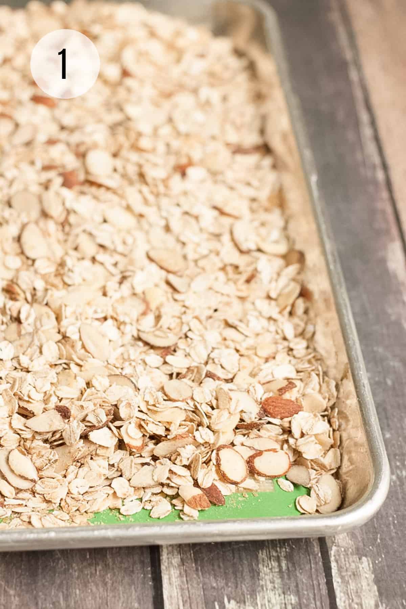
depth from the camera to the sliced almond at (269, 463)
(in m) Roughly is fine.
It's about 0.43m away.
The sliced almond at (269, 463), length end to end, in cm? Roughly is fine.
Maybe 2cm.
